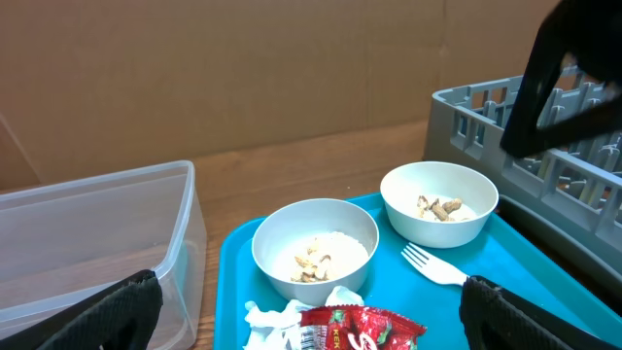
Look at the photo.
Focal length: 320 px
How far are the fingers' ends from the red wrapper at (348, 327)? around 11.6 cm
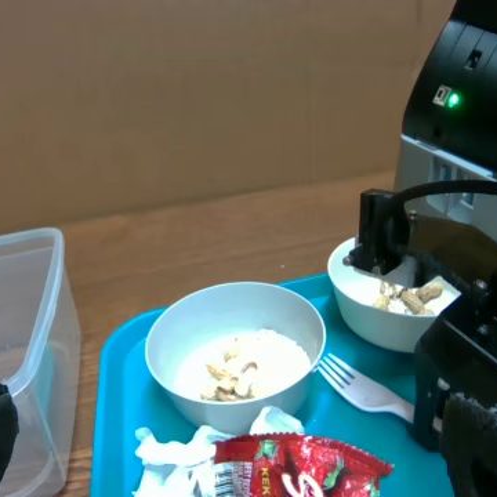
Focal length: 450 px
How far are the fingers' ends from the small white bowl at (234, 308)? around 26.1 cm
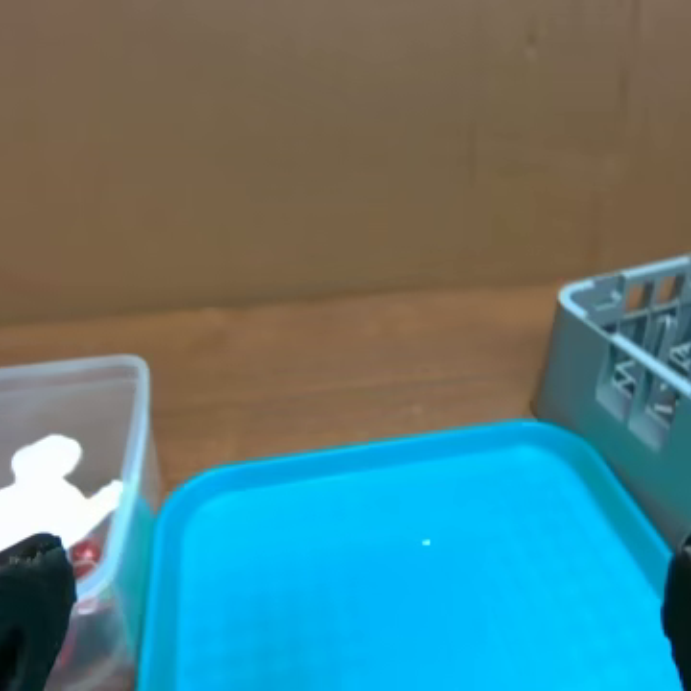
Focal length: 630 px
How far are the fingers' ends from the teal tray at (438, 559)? around 30.6 cm
